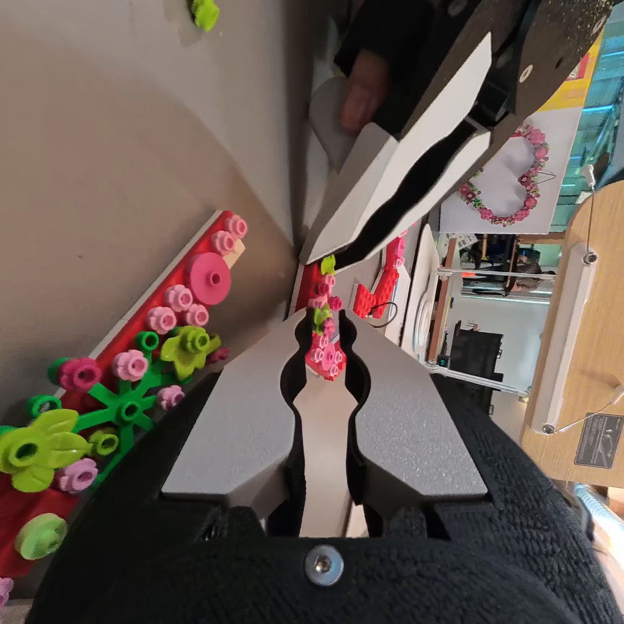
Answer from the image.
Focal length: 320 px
Query: Taking 40 cm as the threshold, is pixel x=343, y=296 beyond it from the camera?
[A] No
[B] Yes
Result: [A]
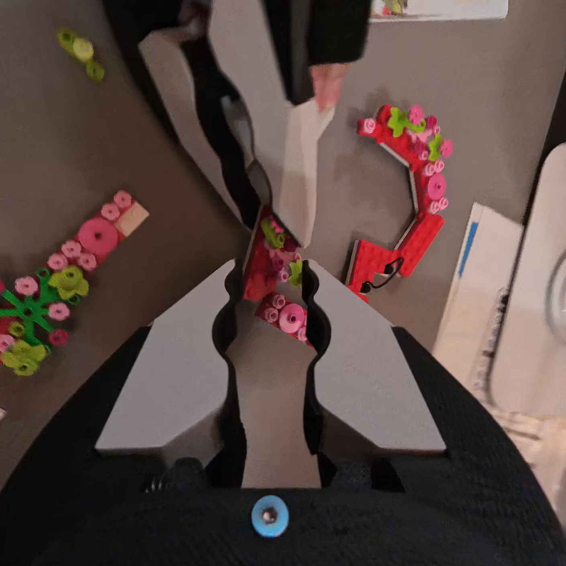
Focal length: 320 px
Query: Taking 10 cm as the threshold, is pixel x=447, y=144 beyond it from the camera?
[A] Yes
[B] No
Result: [A]
